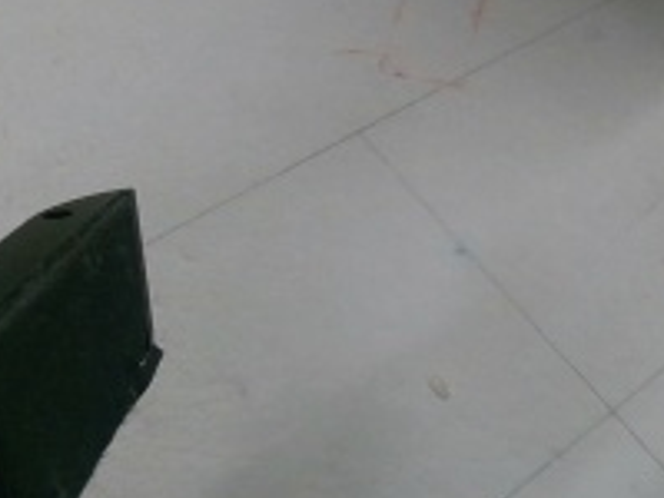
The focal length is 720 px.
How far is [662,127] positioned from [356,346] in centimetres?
10.6

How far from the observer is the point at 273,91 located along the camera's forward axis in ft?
0.637

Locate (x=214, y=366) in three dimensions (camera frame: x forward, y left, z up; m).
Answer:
(0.152, 0.024, -0.025)

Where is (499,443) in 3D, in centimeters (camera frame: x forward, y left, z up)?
(14.3, -3.4, -4.0)

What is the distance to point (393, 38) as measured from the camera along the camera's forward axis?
0.676 ft

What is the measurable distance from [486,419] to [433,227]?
4.9 cm

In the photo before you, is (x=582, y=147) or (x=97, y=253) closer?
(x=97, y=253)

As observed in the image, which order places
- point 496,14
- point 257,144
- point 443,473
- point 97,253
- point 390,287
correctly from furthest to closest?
point 496,14 > point 257,144 > point 390,287 > point 443,473 > point 97,253

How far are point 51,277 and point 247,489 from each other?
0.075 meters

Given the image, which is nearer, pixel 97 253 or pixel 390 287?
pixel 97 253

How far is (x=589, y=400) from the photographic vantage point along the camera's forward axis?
149mm

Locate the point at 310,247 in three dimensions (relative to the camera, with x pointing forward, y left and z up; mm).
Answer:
(168, 5, 0)

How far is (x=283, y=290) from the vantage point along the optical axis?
0.532 feet

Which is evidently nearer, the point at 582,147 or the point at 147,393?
the point at 147,393

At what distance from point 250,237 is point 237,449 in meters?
0.050

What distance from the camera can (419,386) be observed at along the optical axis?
150 millimetres

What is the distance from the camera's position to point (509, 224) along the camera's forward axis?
17.3cm

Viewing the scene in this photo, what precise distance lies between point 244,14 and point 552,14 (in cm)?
9.0

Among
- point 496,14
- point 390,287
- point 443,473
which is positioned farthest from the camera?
point 496,14

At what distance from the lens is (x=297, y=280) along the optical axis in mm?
163

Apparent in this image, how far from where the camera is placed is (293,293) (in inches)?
6.37

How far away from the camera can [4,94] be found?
0.191m

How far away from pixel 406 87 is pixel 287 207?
0.165 ft
